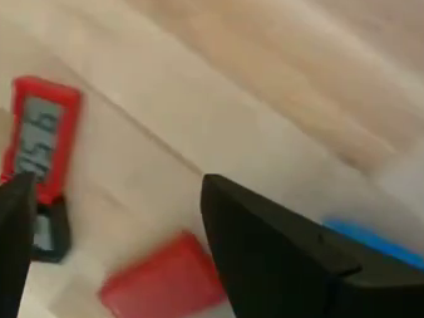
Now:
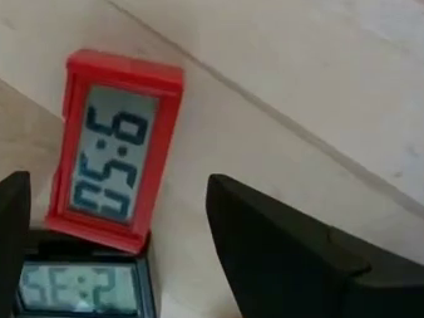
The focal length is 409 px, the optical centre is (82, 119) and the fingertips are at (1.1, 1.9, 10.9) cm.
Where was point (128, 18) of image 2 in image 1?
[56, 60]
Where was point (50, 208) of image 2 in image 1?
[1, 172]
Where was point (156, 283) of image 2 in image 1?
[67, 232]
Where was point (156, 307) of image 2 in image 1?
[64, 247]
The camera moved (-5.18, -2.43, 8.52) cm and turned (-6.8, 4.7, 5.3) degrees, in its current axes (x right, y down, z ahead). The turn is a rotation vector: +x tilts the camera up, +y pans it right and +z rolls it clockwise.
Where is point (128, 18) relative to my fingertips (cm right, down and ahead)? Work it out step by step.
Same point in image 1: (56, 60)
Lens distortion: small
Corrected for the turn = (56, 60) rotated by (6.8, -4.7, -5.3) degrees = (13, 13)
Parallax in x = 13 - 128 = -115 px
Pixels from centre = 13 - 82 = -69 px
Depth = (focal length × move right - pixels from centre × move ahead) / parallax = (409 × (-5.18) - (-69) × 8.52) / (-115) = (-2118.62 - (-587.88)) / (-115) = -1530.74 / (-115) = 13.3 cm
Right of the camera = (x - centre x) × depth / focal length = (128 - 82) × 13.3 / 409 = 1.5 cm
Down from the camera = (y - centre y) × depth / focal length = (18 - 119) × 13.3 / 409 = -3.3 cm
Offset = (right, down, depth) - fingertips = (1.5, -3.3, 13.3) - (1.1, 1.9, 10.9) = (0.4, -5.2, 2.4) cm
Would the fingertips close on that exact spot? no
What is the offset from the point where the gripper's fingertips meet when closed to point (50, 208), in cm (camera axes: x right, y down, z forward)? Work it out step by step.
Same point in image 1: (1, 172)
Lens distortion: small
Corrected for the turn = (1, 172) rotated by (6.8, -4.7, -5.3) degrees = (-30, 133)
Parallax in x = -30 - 50 = -80 px
Pixels from centre = -30 - 82 = -112 px
Depth = (focal length × move right - pixels from centre × move ahead) / parallax = (409 × (-5.18) - (-112) × 8.52) / (-80) = (-2118.62 - (-954.24)) / (-80) = -1164.38 / (-80) = 14.6 cm
Right of the camera = (x - centre x) × depth / focal length = (50 - 82) × 14.6 / 409 = -1.1 cm
Down from the camera = (y - centre y) × depth / focal length = (208 - 119) × 14.6 / 409 = 3.2 cm
Offset = (right, down, depth) - fingertips = (-1.1, 3.2, 14.6) - (1.1, 1.9, 10.9) = (-2.2, 1.3, 3.7) cm
Would the fingertips close on that exact spot? no
